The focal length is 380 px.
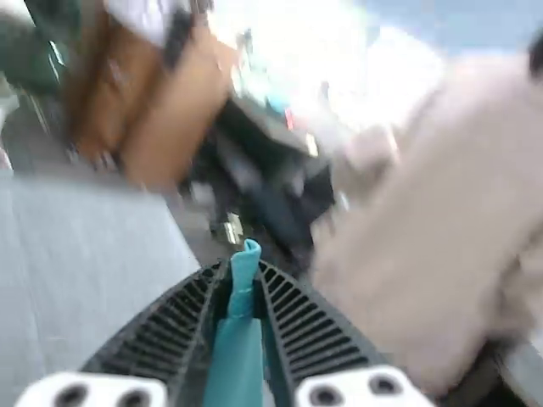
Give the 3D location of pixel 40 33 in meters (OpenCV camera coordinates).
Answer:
(-1.192, -0.872, 2.029)

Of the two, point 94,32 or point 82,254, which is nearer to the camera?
point 82,254

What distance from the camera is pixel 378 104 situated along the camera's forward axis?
2.304m

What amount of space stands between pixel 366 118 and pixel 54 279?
2.104 m

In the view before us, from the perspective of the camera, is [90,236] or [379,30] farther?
[379,30]

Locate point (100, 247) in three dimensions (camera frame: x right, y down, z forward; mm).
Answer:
(-264, 76, 612)

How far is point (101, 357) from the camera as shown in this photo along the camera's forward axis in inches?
3.18

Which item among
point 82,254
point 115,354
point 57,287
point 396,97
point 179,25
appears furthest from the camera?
point 396,97

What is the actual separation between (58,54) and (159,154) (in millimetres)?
787

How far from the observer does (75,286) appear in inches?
20.76

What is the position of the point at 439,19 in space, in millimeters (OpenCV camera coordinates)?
(961, -999, 2155)

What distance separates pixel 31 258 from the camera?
52.4cm

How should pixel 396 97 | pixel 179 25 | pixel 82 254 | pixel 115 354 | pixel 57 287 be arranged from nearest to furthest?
pixel 115 354
pixel 57 287
pixel 82 254
pixel 179 25
pixel 396 97

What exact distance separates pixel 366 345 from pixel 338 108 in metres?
2.471

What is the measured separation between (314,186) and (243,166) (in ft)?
1.810

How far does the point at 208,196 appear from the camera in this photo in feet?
8.010

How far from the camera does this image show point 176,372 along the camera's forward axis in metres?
0.081

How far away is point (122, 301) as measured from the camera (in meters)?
0.552

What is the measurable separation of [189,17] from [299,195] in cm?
101.9

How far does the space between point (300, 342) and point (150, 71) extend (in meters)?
2.057

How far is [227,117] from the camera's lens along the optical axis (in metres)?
2.481

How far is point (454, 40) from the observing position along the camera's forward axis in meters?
2.105

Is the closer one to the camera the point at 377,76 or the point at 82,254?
the point at 82,254
